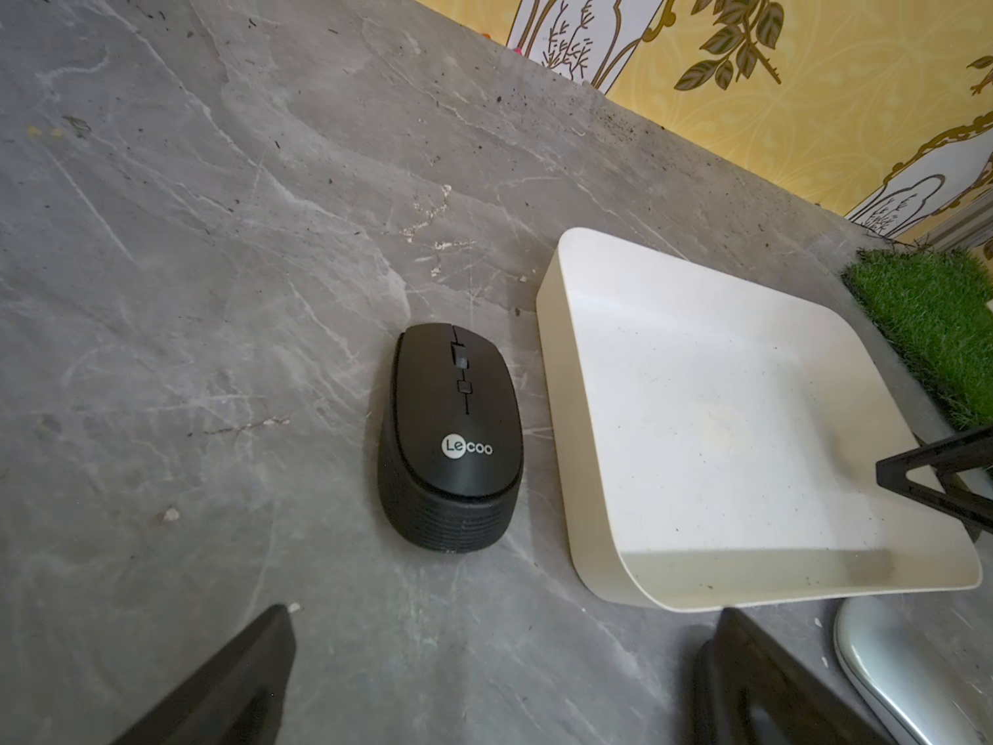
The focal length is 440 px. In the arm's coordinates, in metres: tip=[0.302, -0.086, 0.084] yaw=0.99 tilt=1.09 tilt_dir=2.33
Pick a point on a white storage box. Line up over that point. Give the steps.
White storage box: pixel (727, 419)
Where the gripper would land: (406, 653)
Offset right in the image ≈ 0.202 m
Offset up in the image ≈ 0.130 m
Image right, in the arm's axes = (cos(yaw), sin(yaw)) = (cos(0.99), sin(0.99)) = (0.549, 0.836)
Image up, in the arm's axes = (-sin(yaw), cos(yaw)) = (-0.836, 0.549)
Move = offset right × image right + offset up × image up = 0.202 × (0.549, 0.836) + 0.130 × (-0.836, 0.549) = (0.002, 0.240) m
Target = tip + move = (0.302, -0.086) + (0.002, 0.240) = (0.304, 0.154) m
Distance to move = √(0.002² + 0.240²) = 0.240 m
Already lined up (within 0.02 m)? 0.240 ≥ 0.02, so no
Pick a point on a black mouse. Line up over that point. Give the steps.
Black mouse: pixel (451, 441)
Where the gripper would land: (406, 653)
Offset right in the image ≈ 0.002 m
Offset up in the image ≈ 0.064 m
Image right, in the arm's axes = (cos(yaw), sin(yaw)) = (cos(0.99), sin(0.99)) = (0.549, 0.836)
Image up, in the arm's axes = (-sin(yaw), cos(yaw)) = (-0.836, 0.549)
Move = offset right × image right + offset up × image up = 0.002 × (0.549, 0.836) + 0.064 × (-0.836, 0.549) = (-0.052, 0.037) m
Target = tip + move = (0.302, -0.086) + (-0.052, 0.037) = (0.250, -0.049) m
Distance to move = √((-0.052)² + 0.037²) = 0.064 m
Already lined up (within 0.02 m)? 0.064 ≥ 0.02, so no
